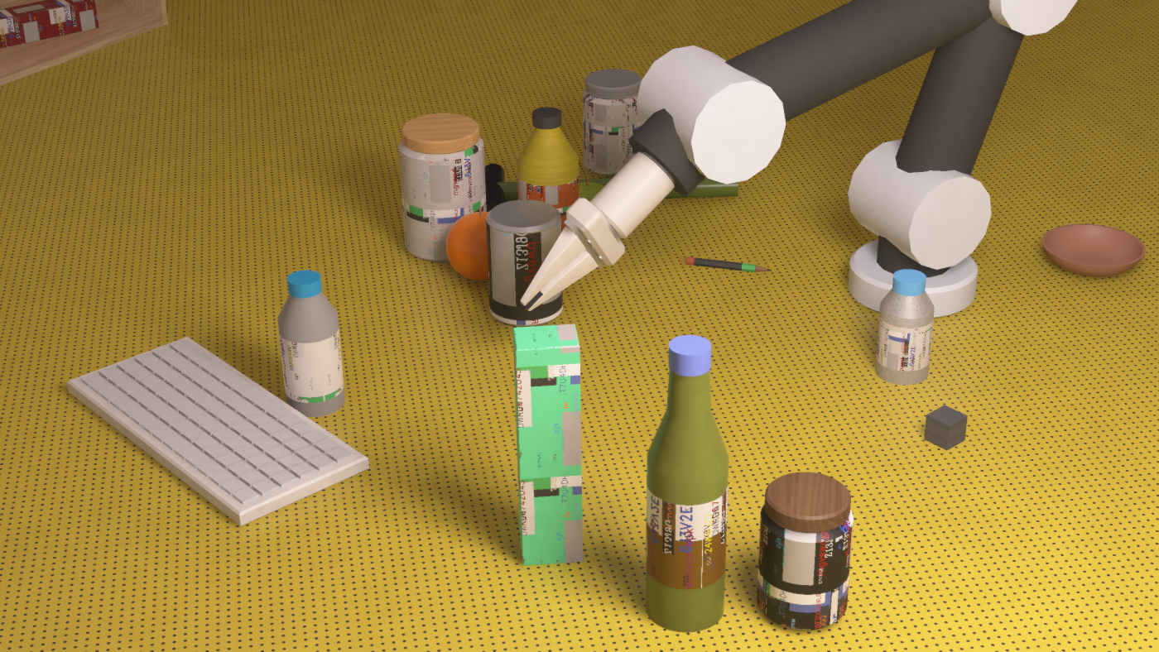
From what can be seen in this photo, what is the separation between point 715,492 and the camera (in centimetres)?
129.5

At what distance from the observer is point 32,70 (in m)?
2.448

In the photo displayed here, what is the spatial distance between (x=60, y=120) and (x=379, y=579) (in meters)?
1.120

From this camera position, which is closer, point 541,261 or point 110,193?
point 541,261

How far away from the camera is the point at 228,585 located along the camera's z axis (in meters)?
1.406

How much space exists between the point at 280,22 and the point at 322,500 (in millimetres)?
1287

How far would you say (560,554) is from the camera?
1.421m

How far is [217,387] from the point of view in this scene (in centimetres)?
164.7

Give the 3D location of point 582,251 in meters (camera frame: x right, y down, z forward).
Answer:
(0.003, -0.068, 1.628)

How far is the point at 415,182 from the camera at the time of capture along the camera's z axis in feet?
6.131

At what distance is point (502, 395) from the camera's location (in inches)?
65.46

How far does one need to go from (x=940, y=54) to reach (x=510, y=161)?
24.05 inches

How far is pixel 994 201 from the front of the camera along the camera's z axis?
2.035m

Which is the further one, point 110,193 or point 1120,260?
point 110,193

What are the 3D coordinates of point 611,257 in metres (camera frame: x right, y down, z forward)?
(0.030, -0.063, 1.654)

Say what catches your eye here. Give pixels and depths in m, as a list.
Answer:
- bowl [1093, 249]: 1.909 m
- block [945, 427]: 1.560 m

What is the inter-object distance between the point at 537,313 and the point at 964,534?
509 millimetres

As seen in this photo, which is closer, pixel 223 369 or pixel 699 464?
pixel 699 464
